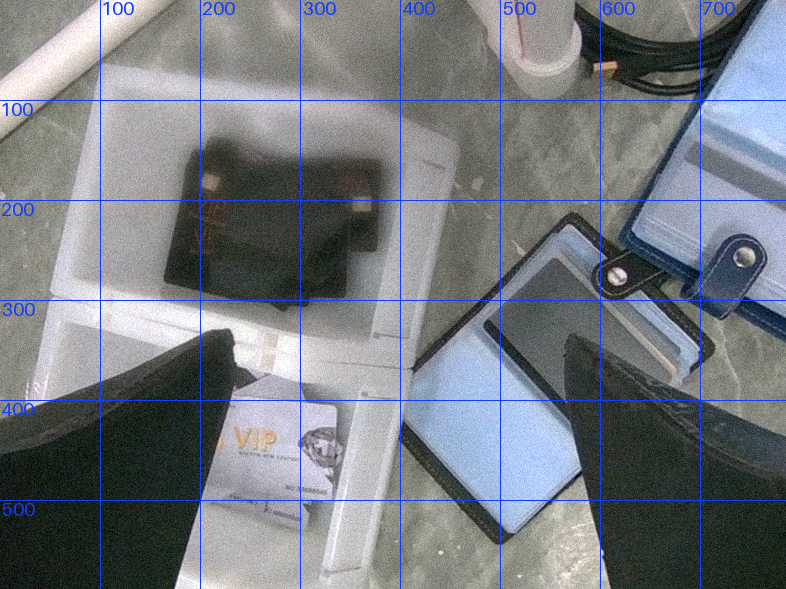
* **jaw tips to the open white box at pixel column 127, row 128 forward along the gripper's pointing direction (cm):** 16.3
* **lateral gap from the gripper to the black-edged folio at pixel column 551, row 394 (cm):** 7.3 to the right
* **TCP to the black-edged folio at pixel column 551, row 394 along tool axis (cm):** 6.0
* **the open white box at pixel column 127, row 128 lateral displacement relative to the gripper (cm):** 14.8 to the left
